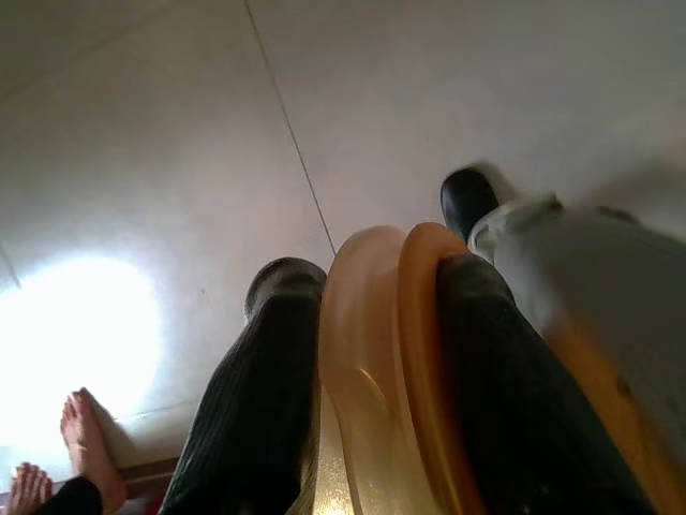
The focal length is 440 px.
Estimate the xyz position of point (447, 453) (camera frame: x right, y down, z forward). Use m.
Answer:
(0.014, 0.027, 0.060)

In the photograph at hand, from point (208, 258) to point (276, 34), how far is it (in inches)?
13.00

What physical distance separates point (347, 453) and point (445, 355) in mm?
22

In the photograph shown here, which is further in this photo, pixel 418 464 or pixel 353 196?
pixel 353 196

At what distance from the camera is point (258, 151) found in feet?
1.975

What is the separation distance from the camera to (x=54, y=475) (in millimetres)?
829

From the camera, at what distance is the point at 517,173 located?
0.554 m

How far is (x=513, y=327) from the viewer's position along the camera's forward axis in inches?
2.58

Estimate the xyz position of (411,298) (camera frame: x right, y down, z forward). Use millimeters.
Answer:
(11, 7, 75)

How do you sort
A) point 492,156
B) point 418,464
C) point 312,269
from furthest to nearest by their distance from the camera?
point 492,156 > point 312,269 > point 418,464

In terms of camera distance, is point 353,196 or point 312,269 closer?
point 312,269

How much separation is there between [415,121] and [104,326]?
1.987 ft

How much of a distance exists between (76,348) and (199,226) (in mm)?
341

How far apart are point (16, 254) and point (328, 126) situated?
595mm

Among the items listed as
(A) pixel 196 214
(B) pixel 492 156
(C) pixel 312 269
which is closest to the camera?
(C) pixel 312 269

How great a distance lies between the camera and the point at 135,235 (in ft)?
2.221

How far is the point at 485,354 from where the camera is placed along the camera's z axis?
6.2cm

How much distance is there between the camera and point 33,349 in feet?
2.534

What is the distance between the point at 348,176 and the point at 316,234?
92 millimetres

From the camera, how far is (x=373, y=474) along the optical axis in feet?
0.218

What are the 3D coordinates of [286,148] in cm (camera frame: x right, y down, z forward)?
(-8.1, -15.2, 59.4)

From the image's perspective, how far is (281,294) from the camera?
7.1 centimetres

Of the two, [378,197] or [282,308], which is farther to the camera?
[378,197]
